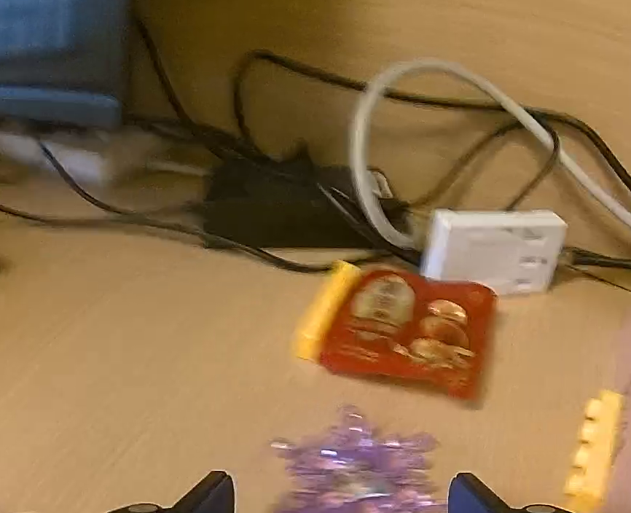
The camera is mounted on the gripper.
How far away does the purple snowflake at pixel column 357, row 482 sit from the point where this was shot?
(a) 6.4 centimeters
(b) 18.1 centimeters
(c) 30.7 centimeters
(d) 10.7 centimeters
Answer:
b
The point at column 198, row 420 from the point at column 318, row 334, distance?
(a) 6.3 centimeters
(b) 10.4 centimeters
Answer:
a
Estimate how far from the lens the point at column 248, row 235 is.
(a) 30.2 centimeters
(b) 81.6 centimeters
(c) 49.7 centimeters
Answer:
a
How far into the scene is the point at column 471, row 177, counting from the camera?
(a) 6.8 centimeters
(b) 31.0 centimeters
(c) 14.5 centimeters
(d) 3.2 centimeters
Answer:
b
